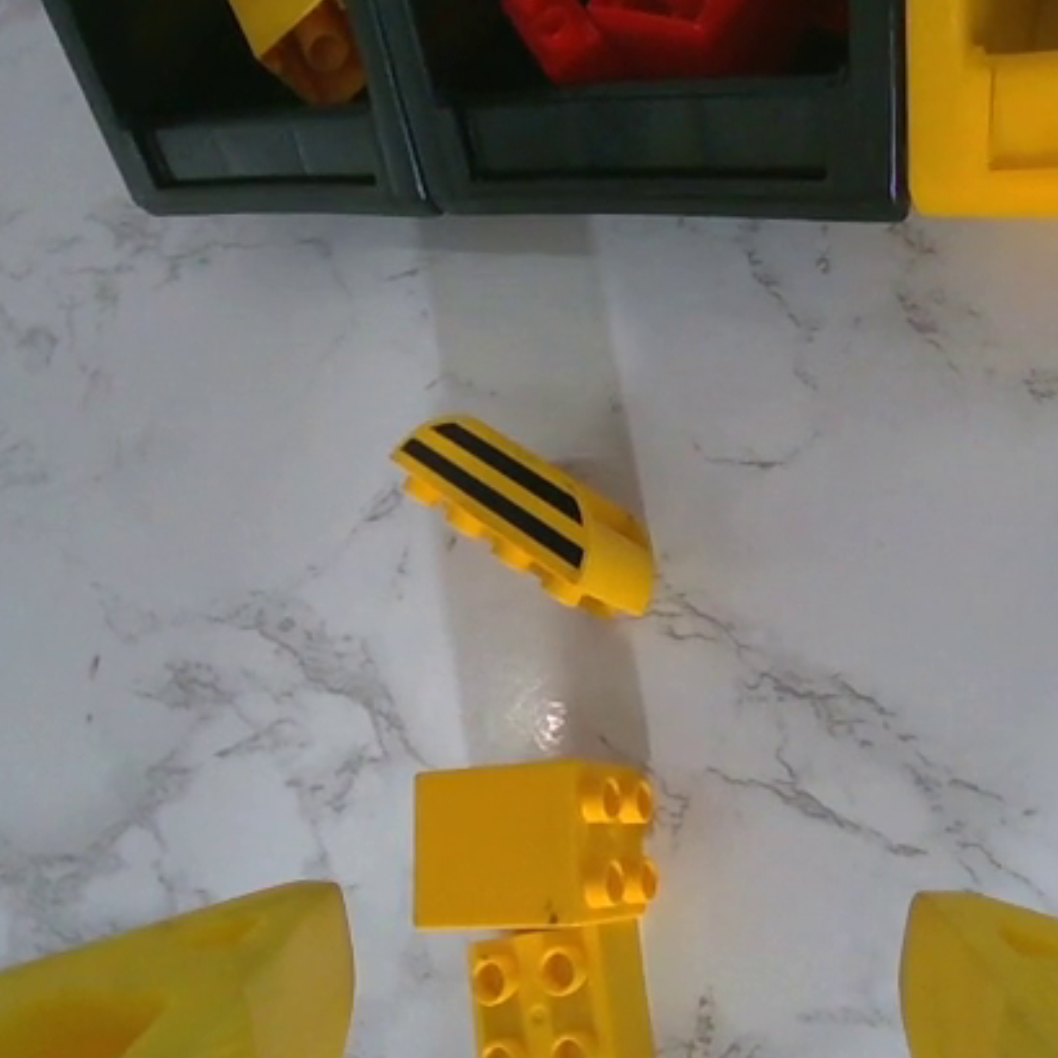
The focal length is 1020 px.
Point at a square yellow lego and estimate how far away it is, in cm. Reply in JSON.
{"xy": [532, 847], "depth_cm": 19.9}
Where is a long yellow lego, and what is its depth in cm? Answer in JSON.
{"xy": [550, 1046], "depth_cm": 19.5}
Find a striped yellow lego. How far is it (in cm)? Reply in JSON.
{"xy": [522, 517], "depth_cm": 22.0}
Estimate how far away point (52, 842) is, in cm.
30.4
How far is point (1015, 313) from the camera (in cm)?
21.5
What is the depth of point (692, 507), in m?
0.238
